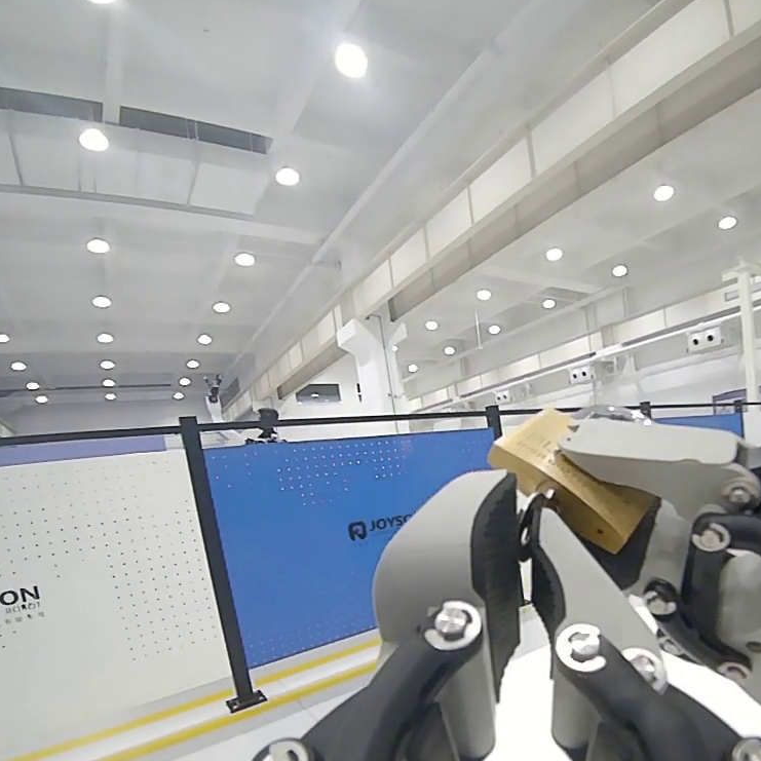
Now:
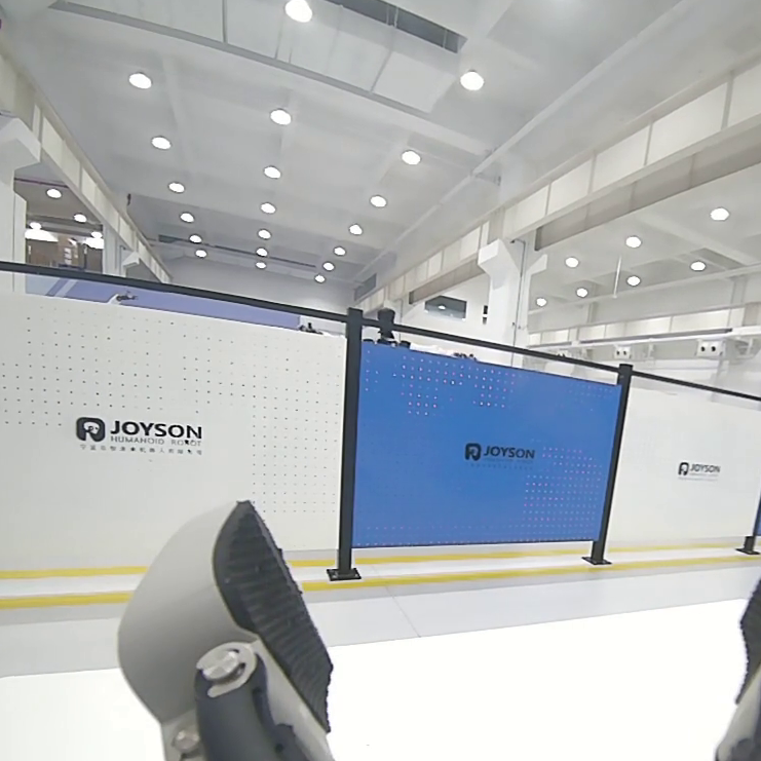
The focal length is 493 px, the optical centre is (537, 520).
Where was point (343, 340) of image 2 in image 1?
[184, 452]
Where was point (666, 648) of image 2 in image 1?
[539, 693]
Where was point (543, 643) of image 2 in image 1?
hidden
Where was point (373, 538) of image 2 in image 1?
[270, 652]
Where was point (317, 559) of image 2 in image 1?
[213, 693]
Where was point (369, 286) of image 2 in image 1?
[233, 391]
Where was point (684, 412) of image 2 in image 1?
hidden
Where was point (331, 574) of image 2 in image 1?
[231, 705]
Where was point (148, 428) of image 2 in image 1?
out of view
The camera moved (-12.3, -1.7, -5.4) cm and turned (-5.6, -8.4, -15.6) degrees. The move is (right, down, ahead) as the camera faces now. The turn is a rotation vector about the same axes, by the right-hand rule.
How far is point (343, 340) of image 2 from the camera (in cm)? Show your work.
Match in image 1: (184, 452)
Lens distortion: too large to triangulate
Depth ≈ 195.1 cm
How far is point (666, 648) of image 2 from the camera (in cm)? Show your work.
Match in image 1: (539, 693)
Lens distortion: small
Without the rotation = (539, 693) rotated by (5.6, 8.4, 15.6) degrees = (571, 646)
Parallax in x = 571 - 666 = -95 px
Pixels from centre = 571 - 537 = 34 px
Depth = (focal length · move right - pixels from centre · move ahead) / parallax = (493 · (-12.3) - 34 · (-5.4)) / (-95) = (-6063.9 - (-183.6)) / (-95) = -5880.3 / (-95) = 61.9 cm
